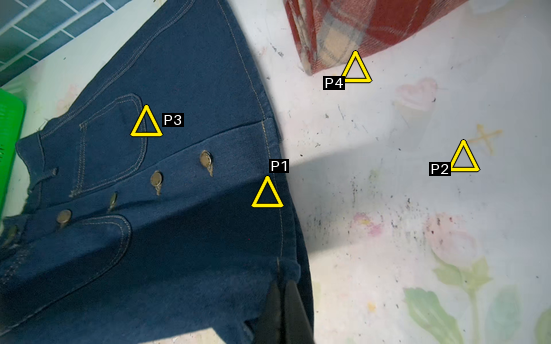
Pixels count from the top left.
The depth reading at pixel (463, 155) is 6.9 inches.
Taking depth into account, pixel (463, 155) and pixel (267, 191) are 7.3 inches apart.
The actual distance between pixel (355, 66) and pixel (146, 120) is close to 10.9 inches.
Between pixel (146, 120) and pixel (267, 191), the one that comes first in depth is pixel (267, 191).
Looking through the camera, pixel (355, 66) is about 8.5 inches away.
